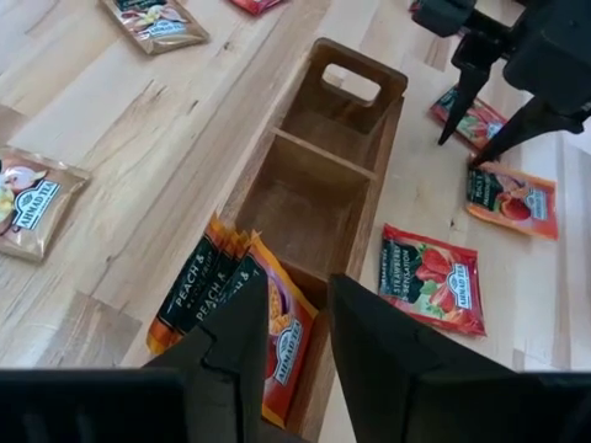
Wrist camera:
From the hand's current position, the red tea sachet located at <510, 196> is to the right.
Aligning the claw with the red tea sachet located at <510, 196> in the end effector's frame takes 19.3 centimeters to the right and 3.4 centimeters down.
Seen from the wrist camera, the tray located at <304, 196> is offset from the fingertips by 1.6 centimeters to the right.
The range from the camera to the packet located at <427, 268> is 27.3 centimeters.
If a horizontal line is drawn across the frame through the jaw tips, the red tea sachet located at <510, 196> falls above it.
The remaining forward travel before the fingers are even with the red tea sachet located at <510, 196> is 22.1 centimeters.
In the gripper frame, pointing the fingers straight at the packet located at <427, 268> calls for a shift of 10.1 centimeters to the right and 6.6 centimeters down.
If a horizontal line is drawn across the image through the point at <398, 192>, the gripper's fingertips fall below it.
